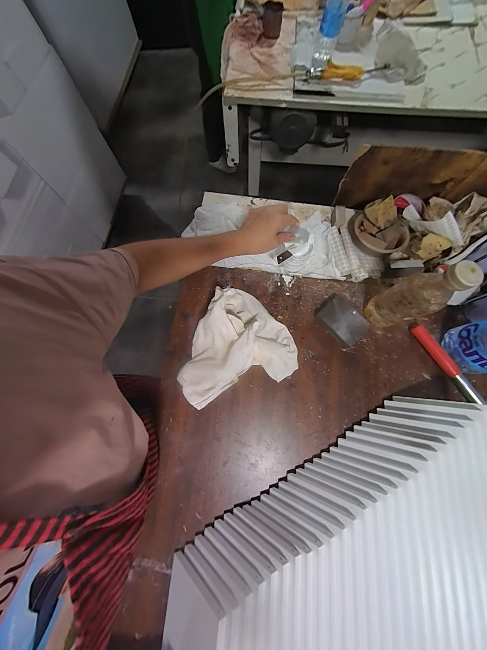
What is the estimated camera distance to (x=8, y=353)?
0.171 meters

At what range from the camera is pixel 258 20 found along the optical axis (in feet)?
2.815

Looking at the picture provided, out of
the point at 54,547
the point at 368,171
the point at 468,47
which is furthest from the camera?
the point at 468,47

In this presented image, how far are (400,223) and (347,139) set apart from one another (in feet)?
3.596

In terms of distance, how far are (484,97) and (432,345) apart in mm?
914

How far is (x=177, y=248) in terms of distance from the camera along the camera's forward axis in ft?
1.209

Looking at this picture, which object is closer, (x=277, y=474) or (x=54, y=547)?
(x=54, y=547)

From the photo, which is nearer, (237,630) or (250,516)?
(237,630)

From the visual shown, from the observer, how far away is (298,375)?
47.3 centimetres

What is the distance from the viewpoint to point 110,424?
0.836 feet

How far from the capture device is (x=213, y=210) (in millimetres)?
592

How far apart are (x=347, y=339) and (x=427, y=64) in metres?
1.065

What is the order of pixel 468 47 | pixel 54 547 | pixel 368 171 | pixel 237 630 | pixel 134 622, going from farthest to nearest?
1. pixel 468 47
2. pixel 368 171
3. pixel 134 622
4. pixel 237 630
5. pixel 54 547

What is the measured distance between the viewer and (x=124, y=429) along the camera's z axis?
0.276 meters

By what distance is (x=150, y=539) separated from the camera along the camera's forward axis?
41.3cm

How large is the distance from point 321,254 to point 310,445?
1.478ft

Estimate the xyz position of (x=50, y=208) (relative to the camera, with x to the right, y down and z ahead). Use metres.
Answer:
(-1.079, -0.649, 1.223)

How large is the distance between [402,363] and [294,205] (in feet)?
1.582

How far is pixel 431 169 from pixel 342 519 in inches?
28.76

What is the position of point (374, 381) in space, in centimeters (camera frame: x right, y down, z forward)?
(27.9, 12.2, 46.7)

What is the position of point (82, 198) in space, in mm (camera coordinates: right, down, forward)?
(-1187, -936, 1617)

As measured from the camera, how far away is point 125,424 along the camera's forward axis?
0.281 meters

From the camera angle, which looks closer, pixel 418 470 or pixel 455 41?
pixel 418 470
